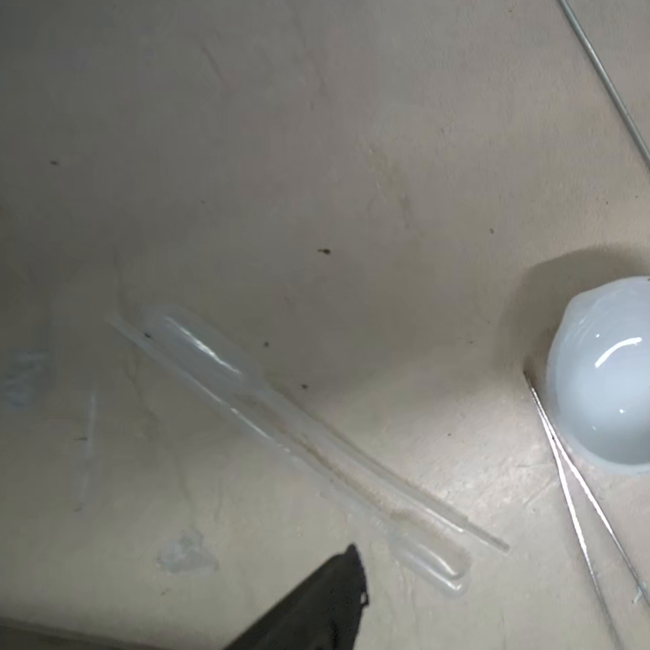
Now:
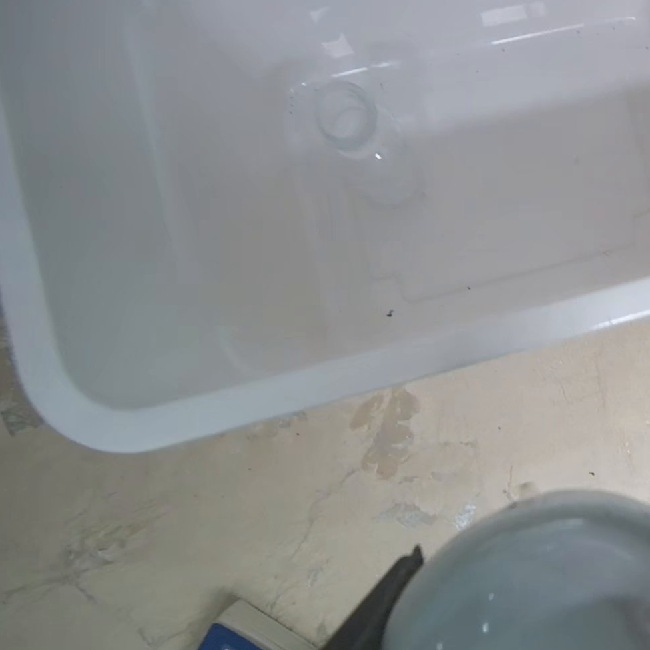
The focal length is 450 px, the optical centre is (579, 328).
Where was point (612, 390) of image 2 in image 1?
[338, 55]
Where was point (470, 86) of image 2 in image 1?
out of view
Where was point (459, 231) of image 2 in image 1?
out of view
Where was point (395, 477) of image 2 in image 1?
out of view
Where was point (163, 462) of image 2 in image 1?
out of view
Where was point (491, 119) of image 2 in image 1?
out of view
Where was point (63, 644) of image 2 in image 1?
out of view
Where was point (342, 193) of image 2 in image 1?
out of view
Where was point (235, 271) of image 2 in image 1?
out of view
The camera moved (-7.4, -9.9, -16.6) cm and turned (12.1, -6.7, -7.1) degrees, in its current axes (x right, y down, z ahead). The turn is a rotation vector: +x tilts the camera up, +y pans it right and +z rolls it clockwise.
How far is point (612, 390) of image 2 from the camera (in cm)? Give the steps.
Same point in image 1: (338, 55)
Lens distortion: small, but non-square pixels can throw off triangulation
Depth by eye: about 33.1 cm
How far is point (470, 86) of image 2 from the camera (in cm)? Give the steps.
Same point in image 1: out of view, so can't triangulate
Depth by eye: about 32.5 cm
